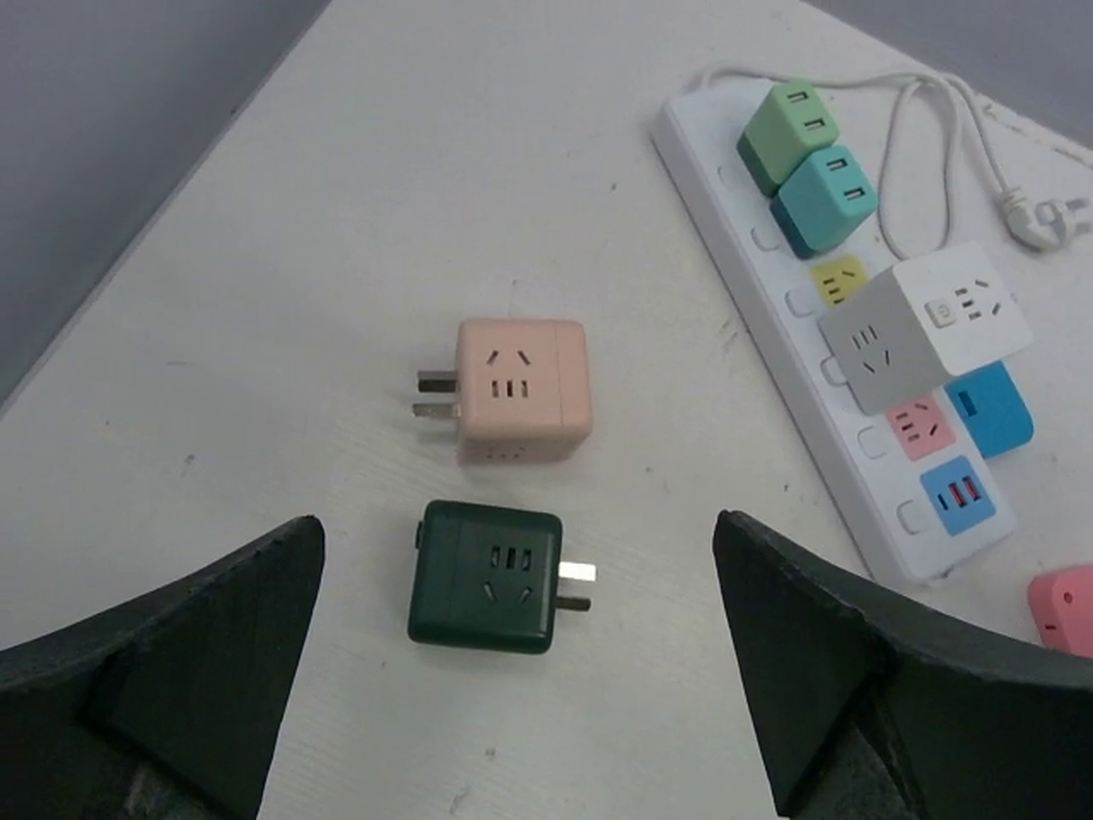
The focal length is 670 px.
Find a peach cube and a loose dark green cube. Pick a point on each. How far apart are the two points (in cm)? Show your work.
Peach cube: pixel (521, 395), depth ≈ 28.4 cm
Loose dark green cube: pixel (492, 576), depth ≈ 26.0 cm
Gap across the image ≈ 7.2 cm
Depth gap = 28.4 − 26.0 = 2.4 cm
Total distance = √(gap across the image² + depth gap²) = √(7.2² + 2.4²) = 7.6 cm
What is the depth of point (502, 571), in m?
0.262
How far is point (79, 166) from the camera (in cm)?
32.3
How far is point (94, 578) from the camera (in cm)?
28.4
